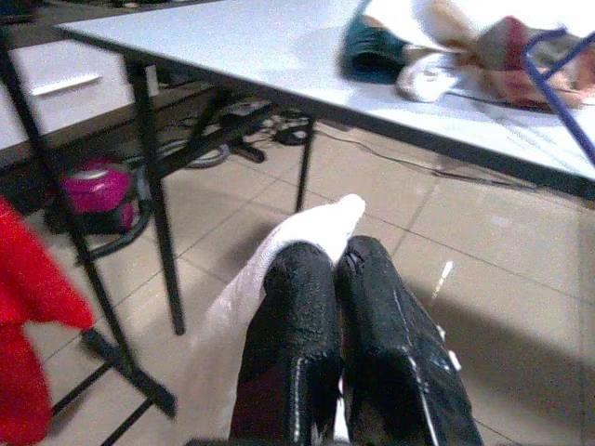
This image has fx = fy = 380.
For this photo, is point (331, 103) or the white garment at (302, 229) closer to the camera?
the white garment at (302, 229)
Tell me how far into the scene point (526, 98) sits, measured from the camera. In cm, please. Roughly is fine.
36 centimeters
how far between point (350, 72) and the white garment at (302, 229)
In cm, please. Roughly is fine.
38 centimeters
